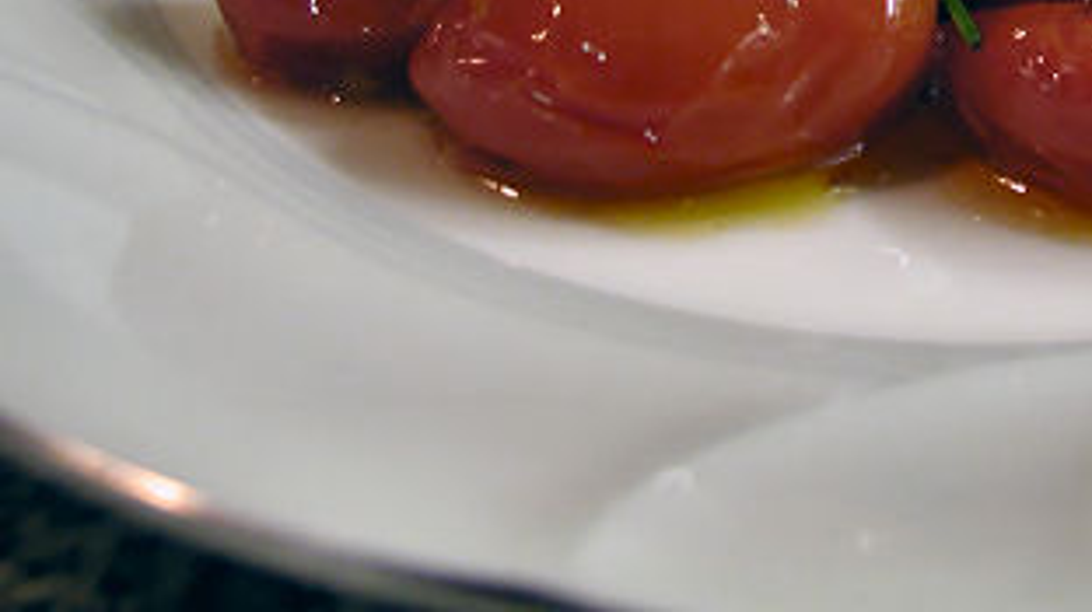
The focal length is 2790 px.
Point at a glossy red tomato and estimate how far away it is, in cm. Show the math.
Location: (684, 50)
Opposite edges: (418, 85), (929, 15)
Size in the image = √((929 − 418)² + (85 − 15)²) = 516 px
True size ≈ 3.1 cm
Distance from the camera = focal length × true size / size in the image = 2790 × 3.1 / 516 = 16.8 cm
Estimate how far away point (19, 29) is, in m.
0.175
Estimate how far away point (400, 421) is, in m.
0.147
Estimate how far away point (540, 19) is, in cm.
16.8
